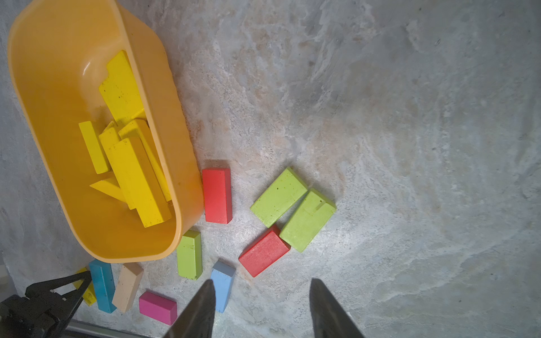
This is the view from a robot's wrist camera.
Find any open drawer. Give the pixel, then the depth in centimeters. I can't spot any open drawer.
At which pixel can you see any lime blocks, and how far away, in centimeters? (278,196), 19.8 centimetres
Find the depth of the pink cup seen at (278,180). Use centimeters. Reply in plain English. I can't answer that: there isn't a pink cup in the photo.
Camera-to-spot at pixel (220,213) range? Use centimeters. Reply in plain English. I'd estimate 22.3 centimetres.
